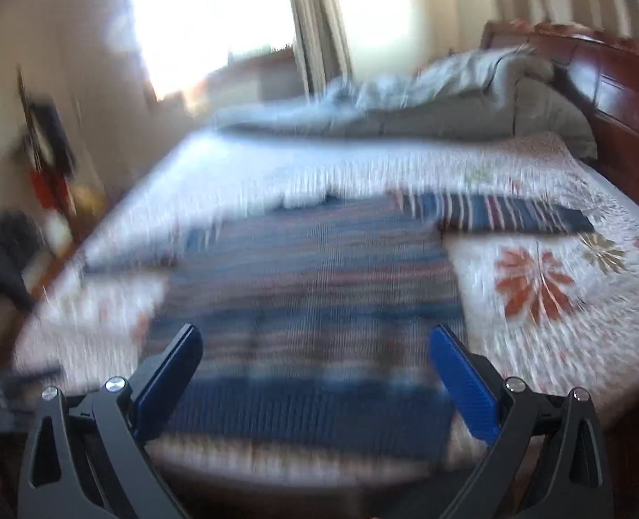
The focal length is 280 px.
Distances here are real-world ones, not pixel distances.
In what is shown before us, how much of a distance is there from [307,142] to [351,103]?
0.935 feet

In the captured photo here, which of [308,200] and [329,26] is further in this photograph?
[329,26]

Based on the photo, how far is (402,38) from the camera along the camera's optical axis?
1501 mm

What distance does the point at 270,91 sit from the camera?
1.833m

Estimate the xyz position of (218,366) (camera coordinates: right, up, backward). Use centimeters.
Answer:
(-14.1, -14.9, -34.5)

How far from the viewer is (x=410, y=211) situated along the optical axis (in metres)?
0.538

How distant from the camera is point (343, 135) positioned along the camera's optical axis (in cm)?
102.4

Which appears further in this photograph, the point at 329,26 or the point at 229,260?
the point at 329,26

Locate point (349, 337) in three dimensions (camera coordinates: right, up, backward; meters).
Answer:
(0.039, -0.101, -0.346)

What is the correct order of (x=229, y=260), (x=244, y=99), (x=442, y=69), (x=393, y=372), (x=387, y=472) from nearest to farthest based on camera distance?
(x=387, y=472), (x=393, y=372), (x=229, y=260), (x=442, y=69), (x=244, y=99)

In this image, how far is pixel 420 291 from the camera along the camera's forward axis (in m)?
0.372

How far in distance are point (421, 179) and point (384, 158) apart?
220mm

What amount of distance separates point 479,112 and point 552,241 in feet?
1.890

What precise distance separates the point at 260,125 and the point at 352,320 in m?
1.247

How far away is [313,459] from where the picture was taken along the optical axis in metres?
0.240

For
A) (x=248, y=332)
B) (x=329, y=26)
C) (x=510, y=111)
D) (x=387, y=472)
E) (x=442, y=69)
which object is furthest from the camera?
(x=329, y=26)

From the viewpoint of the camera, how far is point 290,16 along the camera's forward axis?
1.330m

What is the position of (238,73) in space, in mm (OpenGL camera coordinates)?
(-633, 1449, -1725)

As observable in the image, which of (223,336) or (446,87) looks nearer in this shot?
(223,336)

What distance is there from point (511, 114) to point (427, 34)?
4.867 feet

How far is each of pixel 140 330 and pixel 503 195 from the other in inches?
32.26

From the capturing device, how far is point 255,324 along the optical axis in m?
0.389

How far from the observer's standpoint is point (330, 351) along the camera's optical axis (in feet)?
1.103
